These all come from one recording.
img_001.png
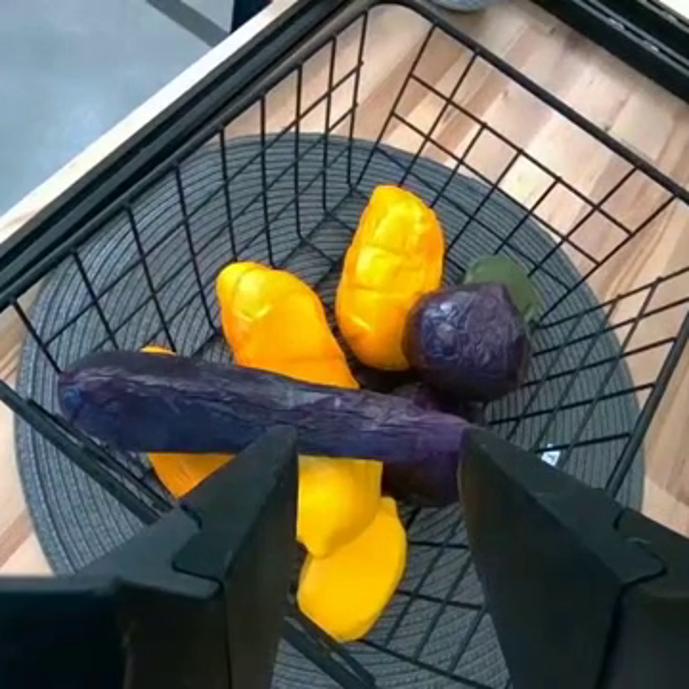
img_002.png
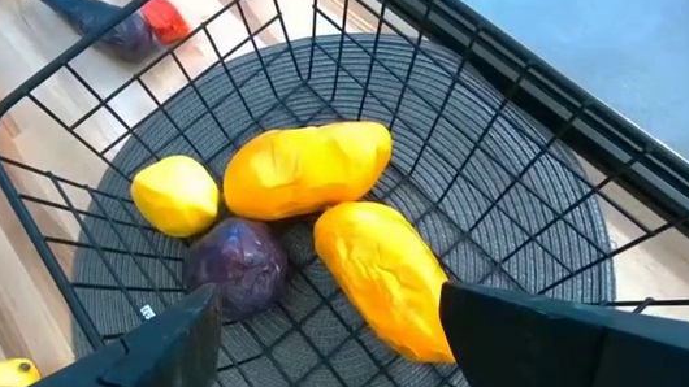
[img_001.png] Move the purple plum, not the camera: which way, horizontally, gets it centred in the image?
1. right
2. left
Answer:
2. left
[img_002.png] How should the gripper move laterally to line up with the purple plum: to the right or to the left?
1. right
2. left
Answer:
2. left
